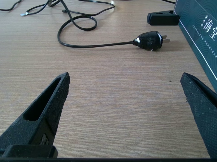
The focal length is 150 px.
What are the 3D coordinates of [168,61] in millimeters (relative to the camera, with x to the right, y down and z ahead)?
(90, -30, 213)

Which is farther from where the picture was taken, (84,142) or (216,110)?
(84,142)

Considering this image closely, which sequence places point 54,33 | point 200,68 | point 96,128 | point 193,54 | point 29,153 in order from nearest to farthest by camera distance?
point 29,153 → point 96,128 → point 200,68 → point 193,54 → point 54,33

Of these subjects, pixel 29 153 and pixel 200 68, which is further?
pixel 200 68

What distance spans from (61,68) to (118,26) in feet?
0.516

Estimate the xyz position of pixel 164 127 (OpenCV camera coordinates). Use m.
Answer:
(0.056, 0.047, 0.143)

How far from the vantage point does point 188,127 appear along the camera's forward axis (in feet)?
0.461

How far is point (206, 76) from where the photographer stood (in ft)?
0.609

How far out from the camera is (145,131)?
14.2 cm

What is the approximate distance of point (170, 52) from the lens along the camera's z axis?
22.7 cm

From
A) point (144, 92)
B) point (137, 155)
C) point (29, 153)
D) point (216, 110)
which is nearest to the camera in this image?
point (29, 153)

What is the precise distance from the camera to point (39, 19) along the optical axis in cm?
34.7

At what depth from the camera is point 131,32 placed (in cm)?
28.1

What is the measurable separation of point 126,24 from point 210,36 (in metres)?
0.173

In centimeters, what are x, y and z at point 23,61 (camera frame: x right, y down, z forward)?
(-13.6, -3.1, 23.7)

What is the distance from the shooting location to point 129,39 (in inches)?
10.44

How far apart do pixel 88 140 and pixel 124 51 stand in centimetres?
15.0

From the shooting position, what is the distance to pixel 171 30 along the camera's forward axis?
0.906ft

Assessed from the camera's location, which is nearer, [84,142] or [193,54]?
[84,142]

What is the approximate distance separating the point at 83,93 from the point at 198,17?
0.669 ft

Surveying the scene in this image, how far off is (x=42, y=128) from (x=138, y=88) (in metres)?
0.130

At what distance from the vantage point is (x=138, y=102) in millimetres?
167

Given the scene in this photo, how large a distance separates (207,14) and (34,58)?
26.6 centimetres
